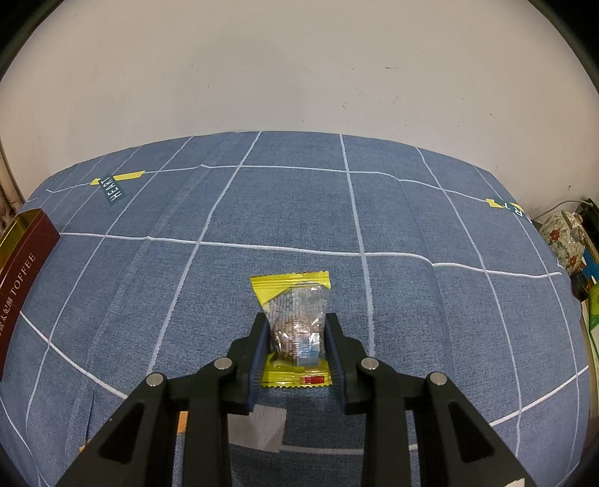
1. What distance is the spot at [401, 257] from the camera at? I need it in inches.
Somewhere near 6.3in.
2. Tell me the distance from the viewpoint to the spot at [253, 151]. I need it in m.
Depth: 0.276m.
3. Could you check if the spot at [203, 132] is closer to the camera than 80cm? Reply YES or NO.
YES.
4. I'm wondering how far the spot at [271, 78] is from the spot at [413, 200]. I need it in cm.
26.5cm
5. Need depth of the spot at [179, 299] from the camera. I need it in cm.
The depth is 13.8cm.
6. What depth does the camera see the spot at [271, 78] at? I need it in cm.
Approximately 26.2cm.
